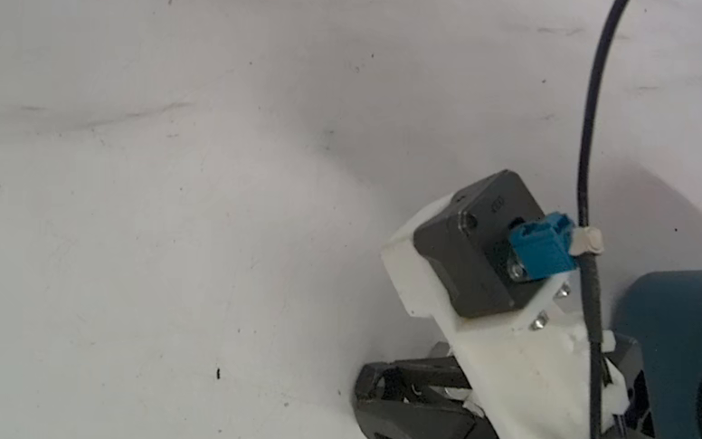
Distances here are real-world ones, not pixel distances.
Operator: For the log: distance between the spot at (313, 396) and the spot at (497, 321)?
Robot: roughly 11.0 centimetres
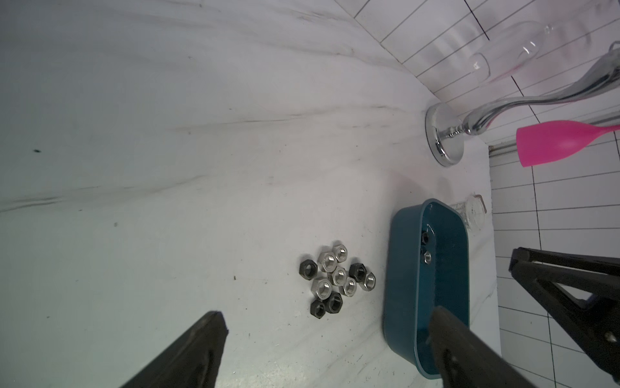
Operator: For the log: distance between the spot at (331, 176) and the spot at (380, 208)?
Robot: roughly 11.8 centimetres
